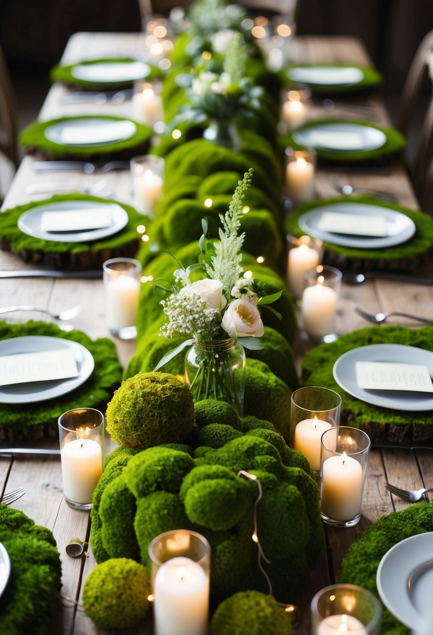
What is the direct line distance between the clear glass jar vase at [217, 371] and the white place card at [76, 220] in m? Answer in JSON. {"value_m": 0.79}
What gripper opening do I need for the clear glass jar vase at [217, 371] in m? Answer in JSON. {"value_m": 0.09}
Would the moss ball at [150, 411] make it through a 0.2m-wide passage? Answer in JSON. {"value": true}
